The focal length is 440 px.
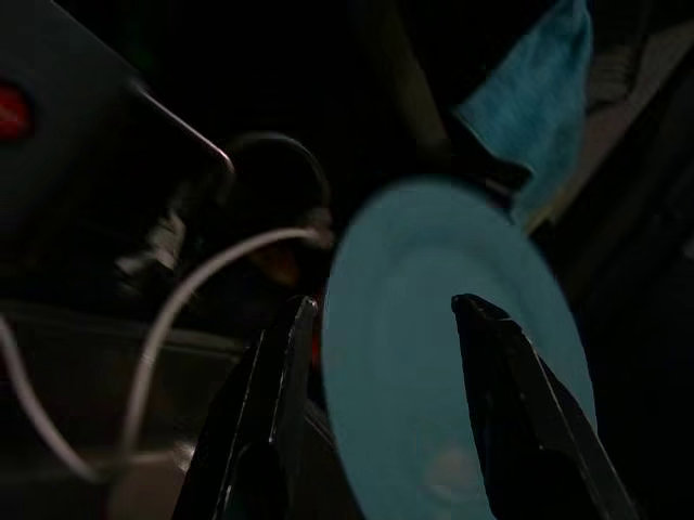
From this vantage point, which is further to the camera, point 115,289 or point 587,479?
point 115,289

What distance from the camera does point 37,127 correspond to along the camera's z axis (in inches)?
12.50

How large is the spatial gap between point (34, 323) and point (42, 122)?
22.1 cm

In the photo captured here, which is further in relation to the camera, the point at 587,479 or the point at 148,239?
the point at 148,239

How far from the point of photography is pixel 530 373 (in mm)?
76

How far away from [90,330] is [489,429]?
1.688 ft

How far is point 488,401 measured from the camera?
81mm

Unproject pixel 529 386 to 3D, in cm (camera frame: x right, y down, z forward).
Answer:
(3.1, 2.2, 7.4)

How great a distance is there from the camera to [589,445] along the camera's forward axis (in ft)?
0.21

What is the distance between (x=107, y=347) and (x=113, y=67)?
317mm

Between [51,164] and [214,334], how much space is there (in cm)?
37.6

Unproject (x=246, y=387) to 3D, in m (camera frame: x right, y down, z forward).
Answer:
(-0.017, 0.023, 0.076)

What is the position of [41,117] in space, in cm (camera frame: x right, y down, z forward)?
(-22.1, -10.2, 31.7)

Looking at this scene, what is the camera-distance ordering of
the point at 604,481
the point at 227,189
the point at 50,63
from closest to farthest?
1. the point at 604,481
2. the point at 50,63
3. the point at 227,189

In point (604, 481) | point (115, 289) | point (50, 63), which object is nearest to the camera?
point (604, 481)

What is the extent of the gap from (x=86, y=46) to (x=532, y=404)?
36.9 centimetres

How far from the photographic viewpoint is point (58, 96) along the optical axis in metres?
0.32

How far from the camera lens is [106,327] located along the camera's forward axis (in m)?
0.50

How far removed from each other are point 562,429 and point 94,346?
0.54m

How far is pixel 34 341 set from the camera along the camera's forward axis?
1.440 ft

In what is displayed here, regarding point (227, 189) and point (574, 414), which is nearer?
point (574, 414)

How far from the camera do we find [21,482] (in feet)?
1.49

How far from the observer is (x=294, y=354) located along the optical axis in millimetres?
84
